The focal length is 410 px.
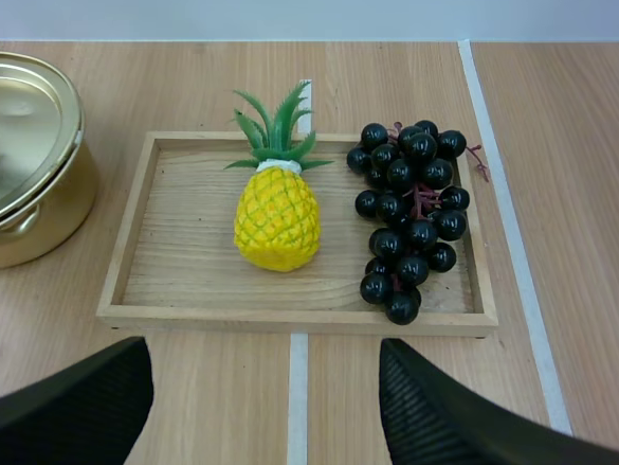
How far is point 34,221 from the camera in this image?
0.27 metres

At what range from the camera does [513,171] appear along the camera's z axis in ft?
1.14

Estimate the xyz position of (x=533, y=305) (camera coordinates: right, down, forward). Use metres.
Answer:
(0.160, 0.052, 0.288)

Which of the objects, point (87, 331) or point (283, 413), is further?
point (87, 331)

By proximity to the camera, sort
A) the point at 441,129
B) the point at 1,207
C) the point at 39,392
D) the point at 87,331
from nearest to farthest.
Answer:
the point at 39,392 → the point at 1,207 → the point at 87,331 → the point at 441,129

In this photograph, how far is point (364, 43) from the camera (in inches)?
16.88

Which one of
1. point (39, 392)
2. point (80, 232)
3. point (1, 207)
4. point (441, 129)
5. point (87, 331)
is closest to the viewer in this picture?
point (39, 392)

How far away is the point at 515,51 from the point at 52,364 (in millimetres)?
496

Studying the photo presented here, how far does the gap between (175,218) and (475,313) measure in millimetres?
231

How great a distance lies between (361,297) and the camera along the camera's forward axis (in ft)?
0.87

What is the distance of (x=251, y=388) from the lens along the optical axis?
264 millimetres

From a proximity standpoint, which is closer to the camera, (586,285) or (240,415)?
(240,415)

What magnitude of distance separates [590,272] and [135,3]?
1.521 ft

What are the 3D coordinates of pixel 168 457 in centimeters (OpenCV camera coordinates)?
(-8.6, 13.7, 24.5)

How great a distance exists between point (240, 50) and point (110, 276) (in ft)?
0.89

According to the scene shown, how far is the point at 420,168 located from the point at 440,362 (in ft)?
0.43

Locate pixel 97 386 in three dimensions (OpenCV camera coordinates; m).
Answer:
(-0.046, 0.033, 0.088)

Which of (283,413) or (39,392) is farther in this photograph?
(283,413)

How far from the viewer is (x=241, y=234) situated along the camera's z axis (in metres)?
0.26

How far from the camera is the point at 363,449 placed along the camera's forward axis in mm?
245

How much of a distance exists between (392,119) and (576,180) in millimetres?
164

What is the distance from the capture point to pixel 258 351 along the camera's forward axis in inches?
10.86

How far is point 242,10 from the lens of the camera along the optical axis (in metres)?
0.41
